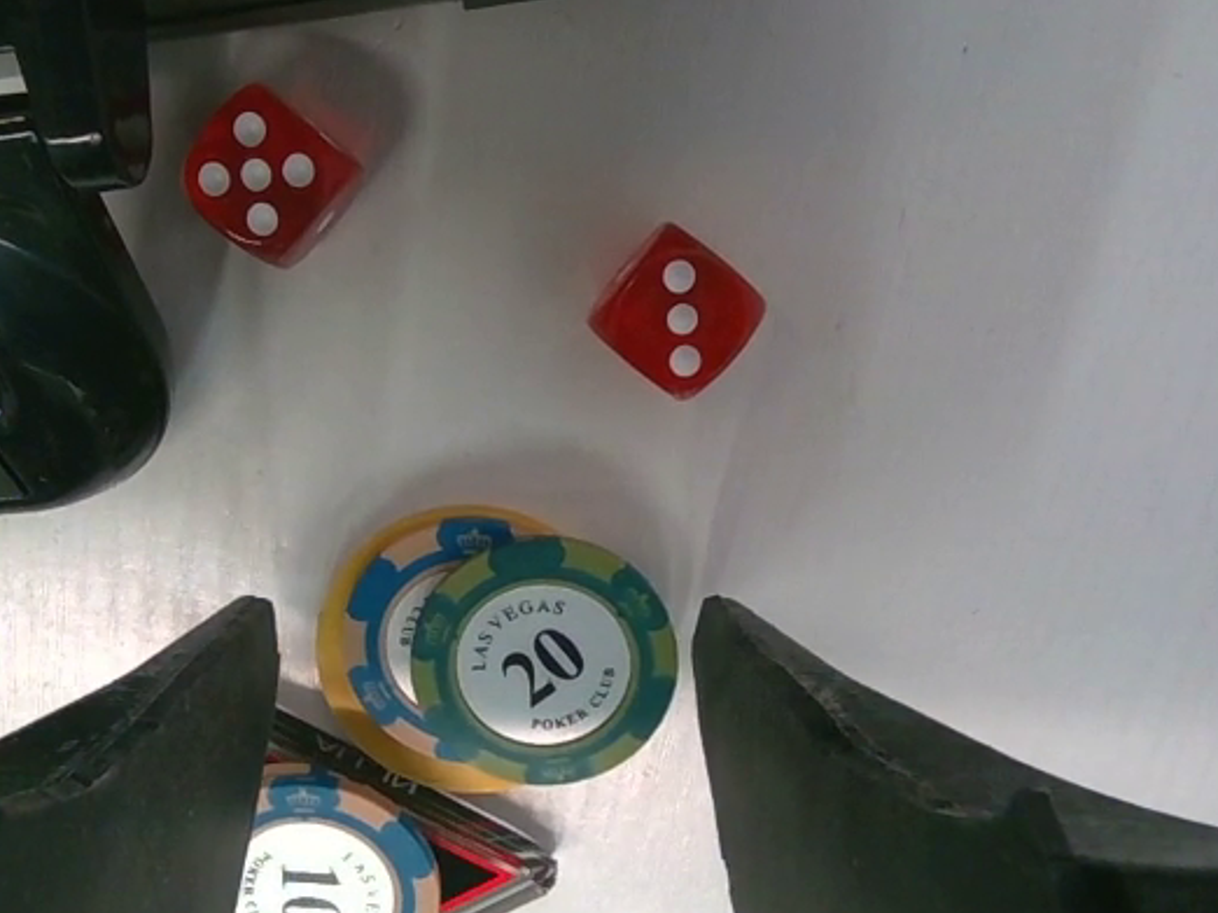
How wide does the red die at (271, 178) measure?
Around 1.9 cm, I'd say.
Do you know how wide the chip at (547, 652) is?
3.9 cm
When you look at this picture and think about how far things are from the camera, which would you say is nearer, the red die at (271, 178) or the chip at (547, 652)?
The red die is the nearer one.
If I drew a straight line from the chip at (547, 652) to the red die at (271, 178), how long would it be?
Just about 7.6 cm.
